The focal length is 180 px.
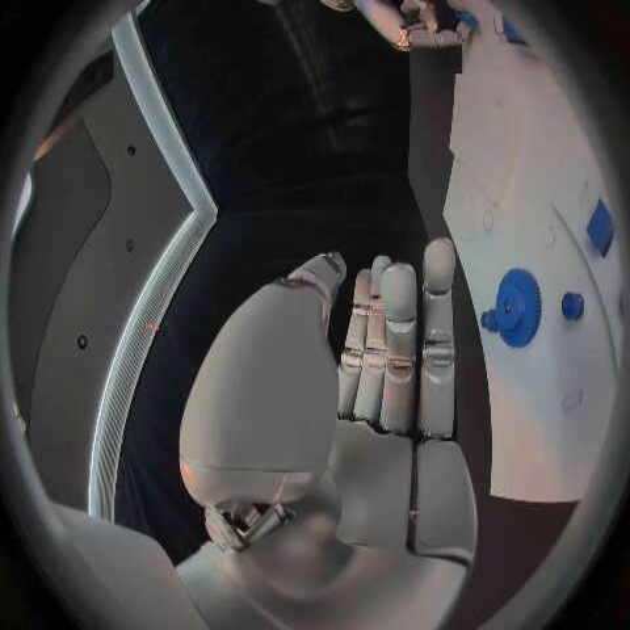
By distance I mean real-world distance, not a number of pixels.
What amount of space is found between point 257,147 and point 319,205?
0.53m

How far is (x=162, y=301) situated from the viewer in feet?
3.72

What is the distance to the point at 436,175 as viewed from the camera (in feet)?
0.93

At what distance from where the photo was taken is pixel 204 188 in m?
1.27

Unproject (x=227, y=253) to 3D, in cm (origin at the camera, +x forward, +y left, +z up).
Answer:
(115.5, 63.9, 35.4)

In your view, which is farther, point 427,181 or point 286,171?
point 286,171

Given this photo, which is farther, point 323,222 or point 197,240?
point 197,240

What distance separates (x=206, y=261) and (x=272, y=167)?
0.76 metres

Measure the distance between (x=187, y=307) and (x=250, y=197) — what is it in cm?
85.9

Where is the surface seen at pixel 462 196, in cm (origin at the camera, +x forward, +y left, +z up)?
(19.4, -22.8, 14.8)

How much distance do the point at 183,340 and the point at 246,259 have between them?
2.042 feet

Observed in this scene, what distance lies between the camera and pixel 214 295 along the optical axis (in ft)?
3.40

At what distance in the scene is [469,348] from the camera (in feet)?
0.66

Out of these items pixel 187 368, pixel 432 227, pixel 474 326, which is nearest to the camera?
pixel 474 326

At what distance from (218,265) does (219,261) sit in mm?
29

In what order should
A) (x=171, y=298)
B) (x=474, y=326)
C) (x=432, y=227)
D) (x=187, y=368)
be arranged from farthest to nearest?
(x=171, y=298), (x=187, y=368), (x=432, y=227), (x=474, y=326)

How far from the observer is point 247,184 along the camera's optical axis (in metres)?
1.19

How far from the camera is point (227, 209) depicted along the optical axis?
1.44 meters

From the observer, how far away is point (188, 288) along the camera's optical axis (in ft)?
3.87

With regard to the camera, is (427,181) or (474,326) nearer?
(474,326)

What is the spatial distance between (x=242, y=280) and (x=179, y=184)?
105.7 centimetres

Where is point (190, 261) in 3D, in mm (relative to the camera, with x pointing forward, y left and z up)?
(1307, 1107, 377)

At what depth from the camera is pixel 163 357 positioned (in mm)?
1002
